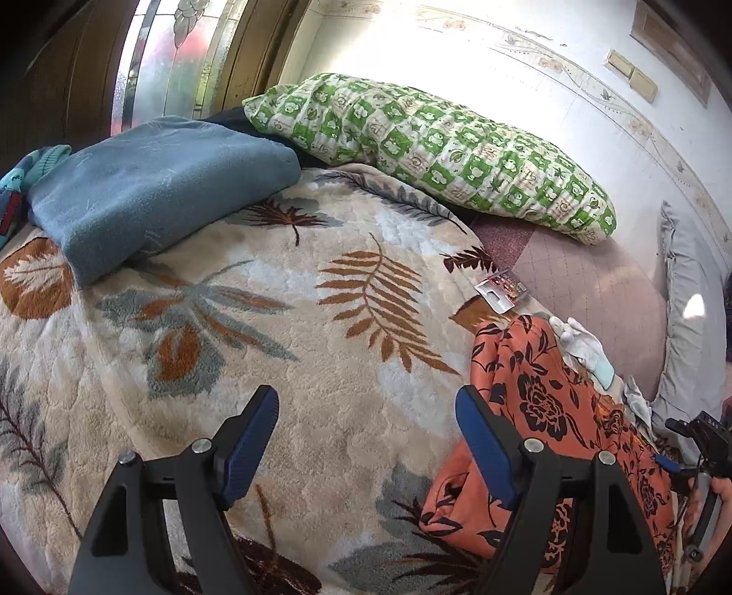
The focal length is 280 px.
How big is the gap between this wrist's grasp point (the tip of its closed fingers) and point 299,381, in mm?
69

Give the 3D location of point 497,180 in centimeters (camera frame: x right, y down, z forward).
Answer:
(19.6, -19.9, 34.7)

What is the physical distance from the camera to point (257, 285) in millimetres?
226

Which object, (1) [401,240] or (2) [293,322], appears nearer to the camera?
(2) [293,322]

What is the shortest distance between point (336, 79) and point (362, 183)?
0.194m

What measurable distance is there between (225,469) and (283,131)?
0.436 m

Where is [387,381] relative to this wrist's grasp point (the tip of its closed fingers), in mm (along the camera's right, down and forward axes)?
(18, 16, 81)

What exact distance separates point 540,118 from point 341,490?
0.855 meters

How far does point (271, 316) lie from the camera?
21.0 centimetres

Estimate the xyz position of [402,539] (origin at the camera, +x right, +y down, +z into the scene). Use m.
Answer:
(0.023, 0.137, 0.130)

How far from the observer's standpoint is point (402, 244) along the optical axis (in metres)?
0.365

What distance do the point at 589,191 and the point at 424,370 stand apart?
40.6 centimetres

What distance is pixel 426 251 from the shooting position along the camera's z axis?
0.383 m

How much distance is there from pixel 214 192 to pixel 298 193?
138 mm

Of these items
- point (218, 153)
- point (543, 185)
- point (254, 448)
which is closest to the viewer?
point (254, 448)

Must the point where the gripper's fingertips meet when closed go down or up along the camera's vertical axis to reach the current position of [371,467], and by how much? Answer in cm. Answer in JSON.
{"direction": "down", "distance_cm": 6.1}

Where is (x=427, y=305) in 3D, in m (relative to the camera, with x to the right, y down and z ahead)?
(0.068, -0.010, 0.301)

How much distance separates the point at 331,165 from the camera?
16.70 inches

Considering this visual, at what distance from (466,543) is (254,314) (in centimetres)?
21.4

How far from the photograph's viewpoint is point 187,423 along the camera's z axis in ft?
0.417

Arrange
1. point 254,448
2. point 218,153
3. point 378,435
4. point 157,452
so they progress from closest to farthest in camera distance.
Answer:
point 254,448, point 157,452, point 378,435, point 218,153

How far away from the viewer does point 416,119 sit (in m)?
0.352

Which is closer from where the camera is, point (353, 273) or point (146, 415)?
point (146, 415)

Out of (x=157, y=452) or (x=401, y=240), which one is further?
(x=401, y=240)

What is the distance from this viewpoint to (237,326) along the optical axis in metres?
0.189

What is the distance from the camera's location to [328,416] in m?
0.173

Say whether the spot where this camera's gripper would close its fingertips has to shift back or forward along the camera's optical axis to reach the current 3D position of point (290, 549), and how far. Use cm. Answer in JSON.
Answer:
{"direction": "back", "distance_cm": 2.5}
